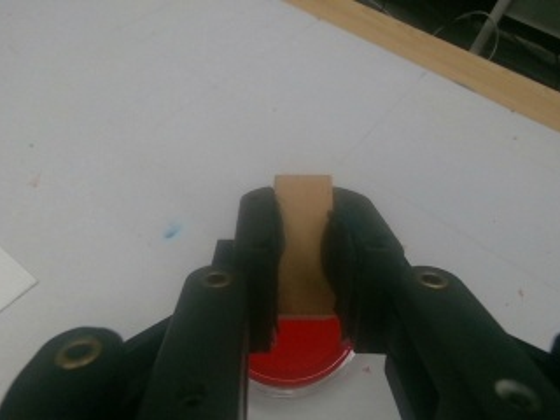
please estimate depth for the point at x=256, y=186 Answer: Around 25 cm.
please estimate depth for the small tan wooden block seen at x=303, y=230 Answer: Around 10 cm.
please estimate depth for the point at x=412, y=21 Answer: Around 165 cm.
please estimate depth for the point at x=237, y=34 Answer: Around 35 cm.
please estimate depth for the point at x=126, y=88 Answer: Around 29 cm.
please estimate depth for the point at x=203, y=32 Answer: Around 35 cm.
